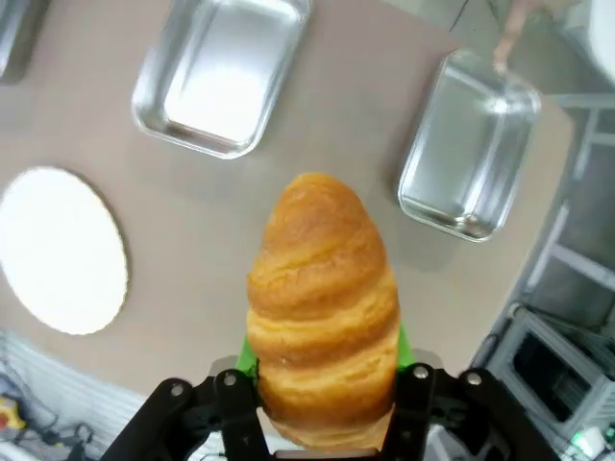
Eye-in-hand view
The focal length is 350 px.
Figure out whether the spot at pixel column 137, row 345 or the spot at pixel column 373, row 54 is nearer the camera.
The spot at pixel column 373, row 54, I think.
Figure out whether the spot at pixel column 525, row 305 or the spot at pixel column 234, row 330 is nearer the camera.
The spot at pixel column 234, row 330, I think.
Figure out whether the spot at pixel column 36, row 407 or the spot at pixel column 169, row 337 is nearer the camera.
The spot at pixel column 169, row 337, I think.
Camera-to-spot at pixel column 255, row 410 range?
Maybe 9.3 centimetres.
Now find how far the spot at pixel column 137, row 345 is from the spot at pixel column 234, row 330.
Roughly 14.3 centimetres.
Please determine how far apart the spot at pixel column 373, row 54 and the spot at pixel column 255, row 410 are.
~35.2 centimetres
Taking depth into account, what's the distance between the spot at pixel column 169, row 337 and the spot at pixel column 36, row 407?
About 65.5 centimetres, straight-line.
